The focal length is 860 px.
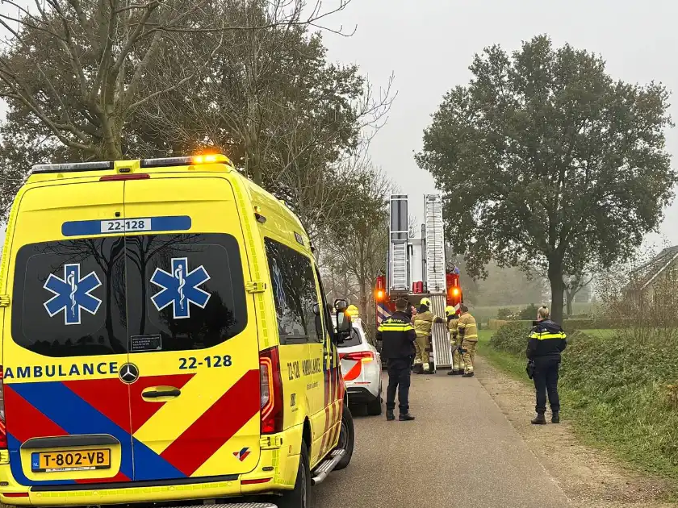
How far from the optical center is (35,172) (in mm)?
5613

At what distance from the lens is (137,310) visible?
17.2 feet

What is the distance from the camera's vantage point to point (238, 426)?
5.16 meters

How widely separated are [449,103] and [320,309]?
37156 millimetres

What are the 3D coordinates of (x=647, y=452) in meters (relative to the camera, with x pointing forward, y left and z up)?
(9.29, -3.40, -2.19)

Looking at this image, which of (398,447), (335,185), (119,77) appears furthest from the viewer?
(335,185)

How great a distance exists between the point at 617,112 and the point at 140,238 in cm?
3776

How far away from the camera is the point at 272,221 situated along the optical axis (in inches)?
238

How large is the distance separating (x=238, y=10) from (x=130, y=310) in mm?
12404

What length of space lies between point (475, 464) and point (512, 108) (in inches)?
1345

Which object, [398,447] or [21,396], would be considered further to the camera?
[398,447]

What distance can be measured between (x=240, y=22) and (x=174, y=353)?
40.3 feet

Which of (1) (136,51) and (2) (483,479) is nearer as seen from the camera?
(2) (483,479)

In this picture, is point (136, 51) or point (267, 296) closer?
point (267, 296)

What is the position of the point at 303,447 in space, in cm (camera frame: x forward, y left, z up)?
(600, 25, -135)

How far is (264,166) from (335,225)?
256 inches

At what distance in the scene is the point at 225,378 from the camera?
5151 millimetres

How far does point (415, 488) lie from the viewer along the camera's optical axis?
7794 mm

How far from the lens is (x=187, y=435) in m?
5.16

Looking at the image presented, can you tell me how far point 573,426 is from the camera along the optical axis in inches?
467

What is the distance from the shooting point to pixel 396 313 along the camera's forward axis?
40.5 feet

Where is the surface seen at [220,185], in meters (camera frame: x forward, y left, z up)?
(5.36, 0.73, 0.43)

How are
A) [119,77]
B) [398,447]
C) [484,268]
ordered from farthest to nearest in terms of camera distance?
[484,268], [119,77], [398,447]
